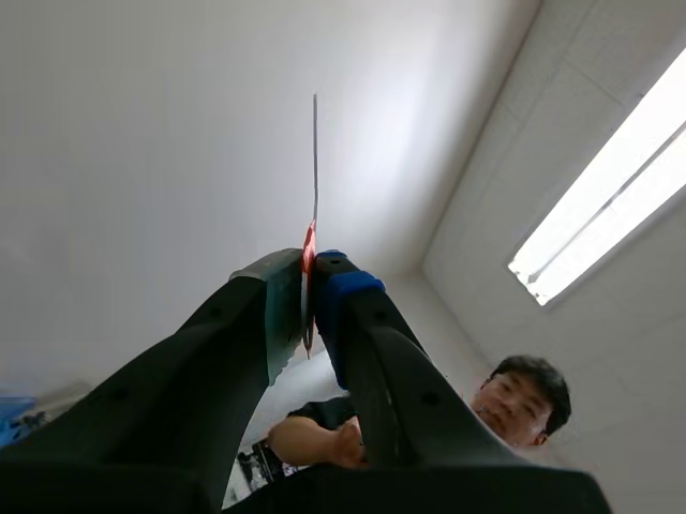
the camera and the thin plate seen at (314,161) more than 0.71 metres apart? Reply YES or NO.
YES

